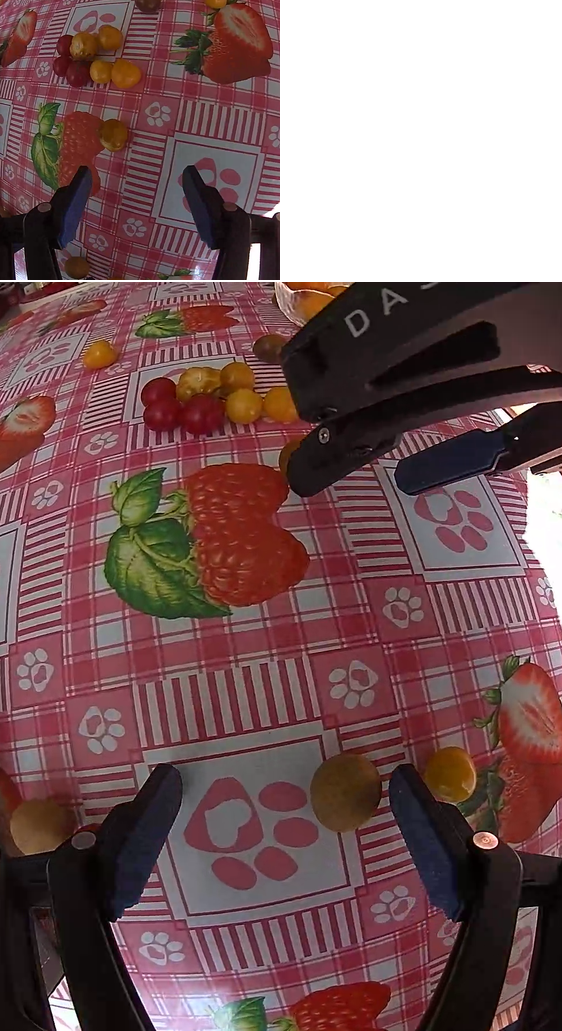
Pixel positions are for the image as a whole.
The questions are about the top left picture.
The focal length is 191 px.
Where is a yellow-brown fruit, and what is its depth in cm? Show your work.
Pixel: (113, 135)
Edge pixels: (109, 151), (117, 120)
Size in pixels = sqrt((117 - 109)^2 + (151 - 120)^2) = 32 px
True size ≈ 2.3 cm
Depth = focal length * true size / size in pixels = 191 * 2.3 / 32 = 13.7 cm
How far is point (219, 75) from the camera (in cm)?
13.3
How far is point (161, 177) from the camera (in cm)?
13.8
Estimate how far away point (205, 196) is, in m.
0.073
